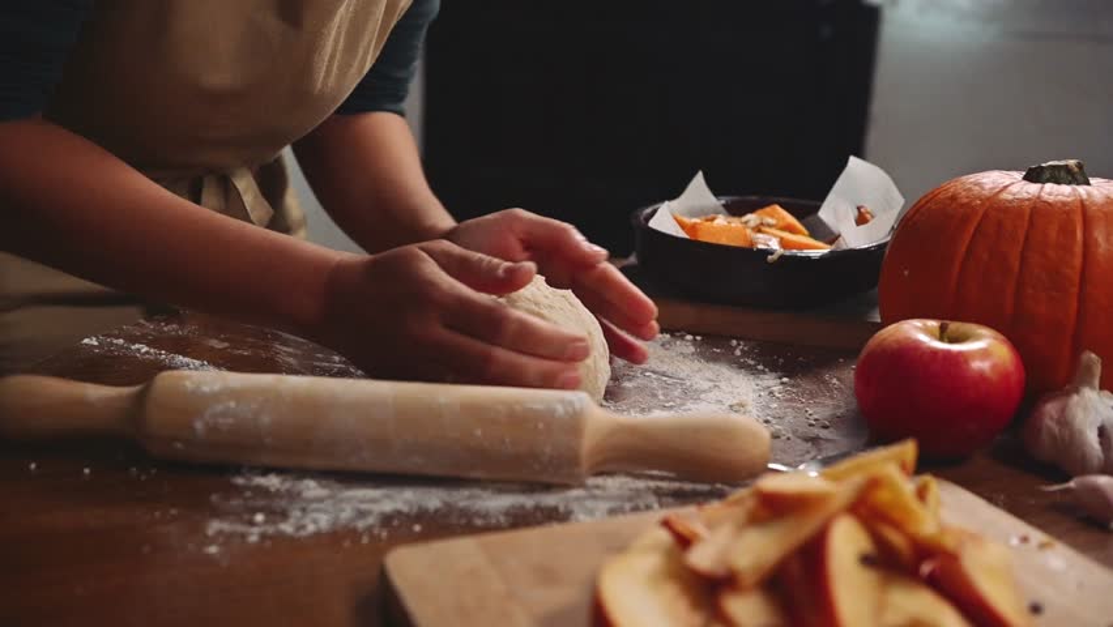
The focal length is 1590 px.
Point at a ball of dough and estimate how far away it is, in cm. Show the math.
Pixel: (571, 321)
Endpoints: (531, 282), (609, 379)
Size in the image = √((609 - 531)² + (379 - 282)²) = 124 px
Actual size ≈ 6.9 cm
Depth = focal length × actual size / size in the image = 1590 × 6.9 / 124 = 88.5 cm
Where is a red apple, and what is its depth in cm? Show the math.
Pixel: (939, 384)
Endpoints: (854, 380), (1023, 389)
Size in the image = √((1023 - 854)² + (389 - 380)²) = 169 px
Actual size ≈ 8.7 cm
Depth = focal length × actual size / size in the image = 1590 × 8.7 / 169 = 81.9 cm
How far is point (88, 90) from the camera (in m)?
0.93
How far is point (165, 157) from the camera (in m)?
0.98
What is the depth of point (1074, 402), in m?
0.81
